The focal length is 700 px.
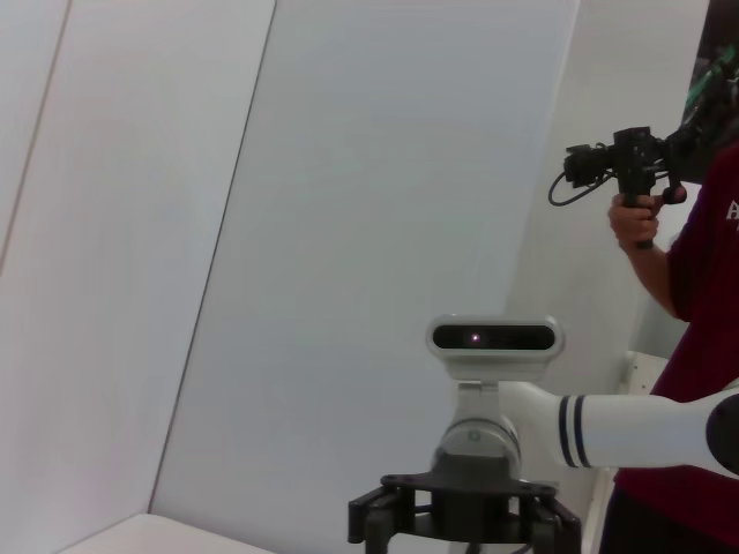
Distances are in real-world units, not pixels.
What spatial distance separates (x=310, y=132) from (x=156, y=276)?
0.927 feet

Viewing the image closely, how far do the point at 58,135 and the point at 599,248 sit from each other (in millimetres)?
1620

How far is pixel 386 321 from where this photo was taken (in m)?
0.90

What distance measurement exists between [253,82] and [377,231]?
252 millimetres

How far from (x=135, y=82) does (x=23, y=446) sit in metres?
0.35

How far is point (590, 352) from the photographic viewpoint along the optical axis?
191.1 cm

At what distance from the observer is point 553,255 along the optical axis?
194.3 cm

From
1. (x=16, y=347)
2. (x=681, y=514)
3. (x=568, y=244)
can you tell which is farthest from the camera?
(x=568, y=244)

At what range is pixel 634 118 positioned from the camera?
6.385 feet

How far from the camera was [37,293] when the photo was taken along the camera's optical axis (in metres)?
0.60

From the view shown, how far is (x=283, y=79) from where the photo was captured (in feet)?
3.04

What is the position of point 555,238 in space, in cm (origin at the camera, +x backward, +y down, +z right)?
(-194.4, -11.5, 53.5)

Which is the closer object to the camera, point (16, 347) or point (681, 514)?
point (16, 347)

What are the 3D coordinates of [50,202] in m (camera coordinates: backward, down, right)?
(-0.584, -0.064, -0.256)

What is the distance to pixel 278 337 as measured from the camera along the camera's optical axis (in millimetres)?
915

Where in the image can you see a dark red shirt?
(681, 347)

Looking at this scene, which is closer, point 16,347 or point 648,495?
point 16,347

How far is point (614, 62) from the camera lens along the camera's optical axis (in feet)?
6.46
